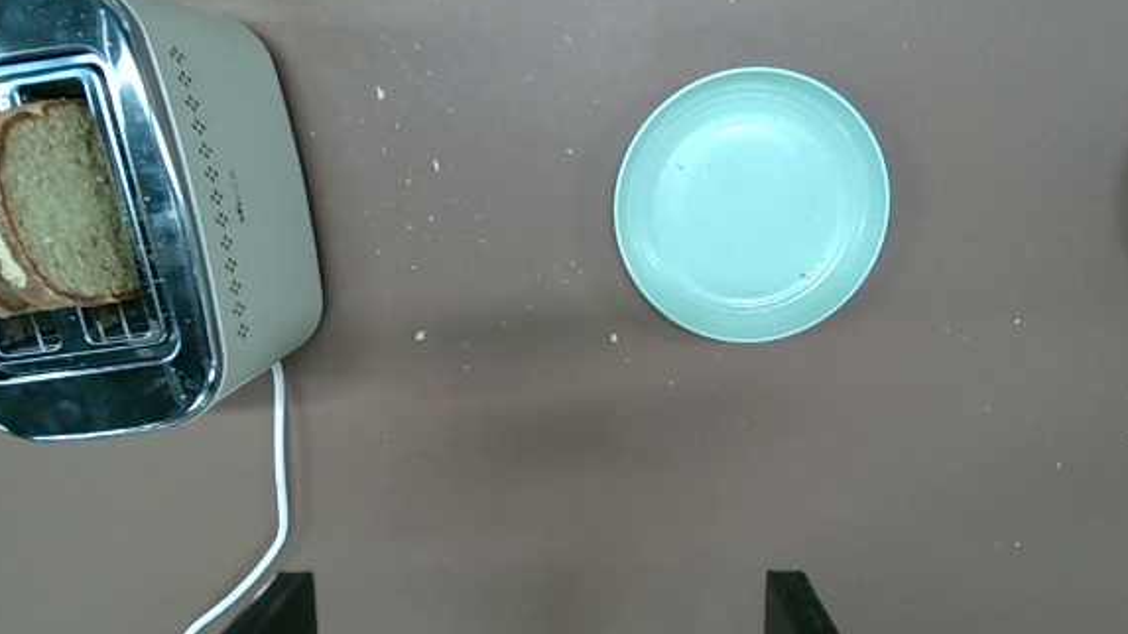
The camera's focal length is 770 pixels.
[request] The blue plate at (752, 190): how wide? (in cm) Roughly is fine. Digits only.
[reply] 20
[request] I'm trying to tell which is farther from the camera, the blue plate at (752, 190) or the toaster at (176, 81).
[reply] blue plate
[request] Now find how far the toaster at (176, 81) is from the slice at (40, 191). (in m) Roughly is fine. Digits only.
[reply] 0.09
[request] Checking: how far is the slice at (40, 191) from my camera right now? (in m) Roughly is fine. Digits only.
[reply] 0.37
